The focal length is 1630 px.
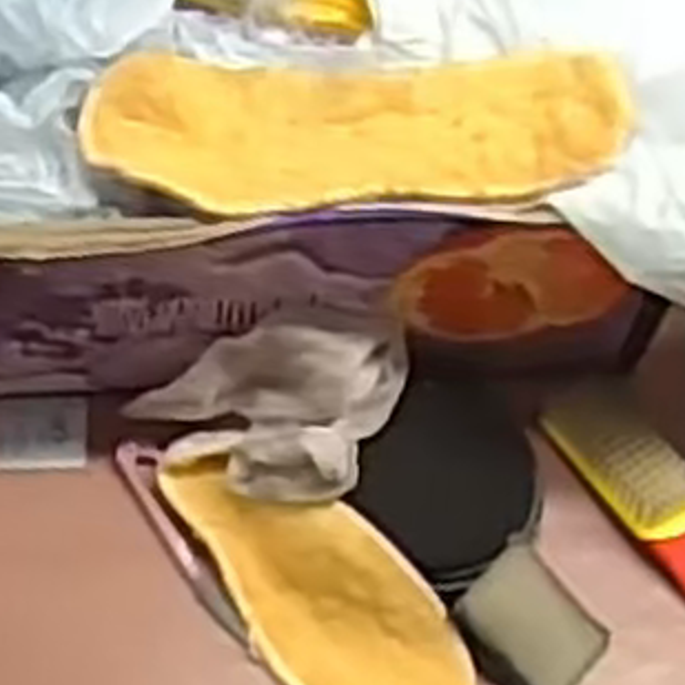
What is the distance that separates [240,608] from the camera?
671mm

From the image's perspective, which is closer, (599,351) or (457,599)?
(457,599)

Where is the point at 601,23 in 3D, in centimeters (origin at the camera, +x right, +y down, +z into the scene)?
(10.0, -12.4, 64.0)

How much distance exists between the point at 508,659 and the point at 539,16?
25.6cm

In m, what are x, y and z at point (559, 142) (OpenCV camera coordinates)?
(0.082, -0.075, 0.623)

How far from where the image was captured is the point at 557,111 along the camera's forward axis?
0.627 metres

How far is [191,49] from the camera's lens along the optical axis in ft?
2.222

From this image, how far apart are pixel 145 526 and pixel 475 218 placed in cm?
19.4

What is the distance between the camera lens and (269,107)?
635 millimetres

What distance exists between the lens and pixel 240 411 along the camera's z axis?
27.20 inches

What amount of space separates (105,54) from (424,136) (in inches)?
4.98

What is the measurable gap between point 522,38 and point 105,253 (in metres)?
0.184

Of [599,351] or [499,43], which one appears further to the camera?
[599,351]

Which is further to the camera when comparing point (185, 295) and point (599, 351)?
point (599, 351)

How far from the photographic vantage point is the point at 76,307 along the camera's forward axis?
65.3 centimetres

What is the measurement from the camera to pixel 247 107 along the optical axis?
2.085 feet

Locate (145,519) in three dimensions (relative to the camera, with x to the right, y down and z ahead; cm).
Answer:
(-8.4, 7.5, 68.9)

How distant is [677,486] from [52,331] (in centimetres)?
26.9

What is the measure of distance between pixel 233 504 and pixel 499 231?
0.159 meters

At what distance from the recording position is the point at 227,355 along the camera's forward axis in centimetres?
66.7

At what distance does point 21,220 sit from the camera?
615mm
